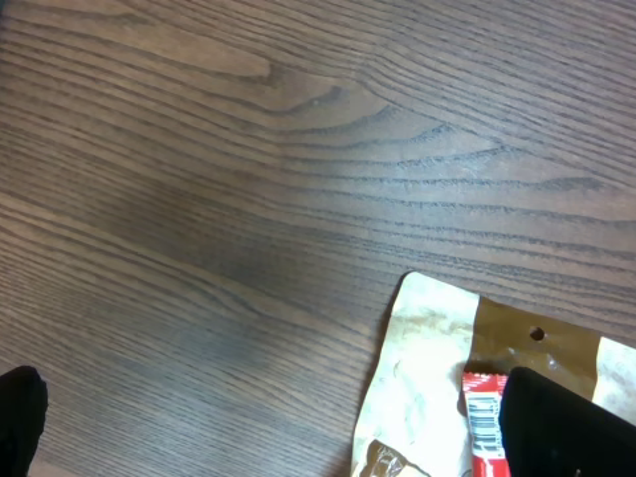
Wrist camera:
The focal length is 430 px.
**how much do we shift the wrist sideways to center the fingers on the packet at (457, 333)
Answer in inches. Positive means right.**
+4.3

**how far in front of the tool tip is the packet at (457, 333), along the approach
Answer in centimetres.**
12.7

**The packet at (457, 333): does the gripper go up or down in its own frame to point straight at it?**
down

